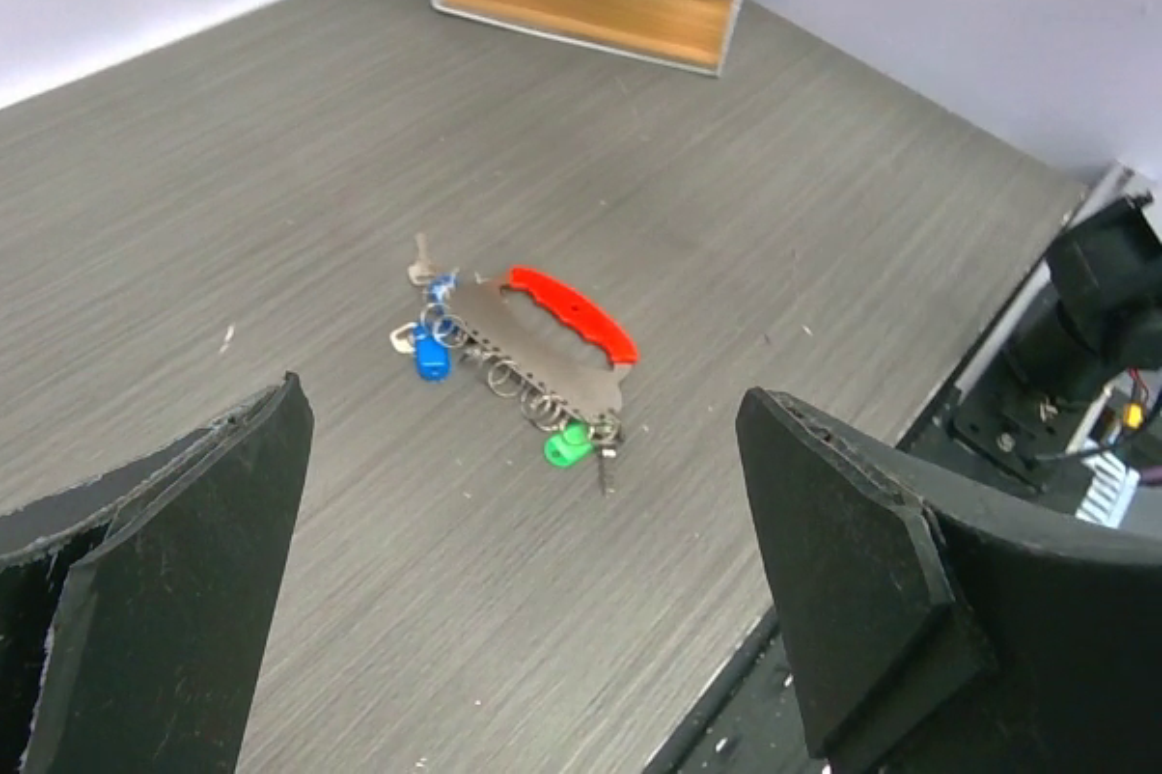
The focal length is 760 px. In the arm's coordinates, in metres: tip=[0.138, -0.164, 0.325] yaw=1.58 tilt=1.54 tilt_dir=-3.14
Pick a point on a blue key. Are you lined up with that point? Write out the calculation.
Blue key: pixel (431, 354)
Spot straight below the gripper: (483, 718)
Gap right in the image ≈ -0.045 m
Gap up in the image ≈ 0.221 m
Image right, in the arm's axes = (cos(yaw), sin(yaw)) = (cos(1.58), sin(1.58)) = (-0.009, 1.000)
Image up, in the arm's axes = (-sin(yaw), cos(yaw)) = (-1.000, -0.009)
Move = gap right * image right + gap up * image up = -0.045 * (-0.009, 1.000) + 0.221 * (-1.000, -0.009) = (-0.221, -0.047) m
Target = tip + move = (0.138, -0.164) + (-0.221, -0.047) = (-0.083, -0.211) m
Length of the move = sqrt((-0.221)^2 + (-0.047)^2) = 0.226 m
Lined up (within 0.02 m)? 0.226 >= 0.02, so no
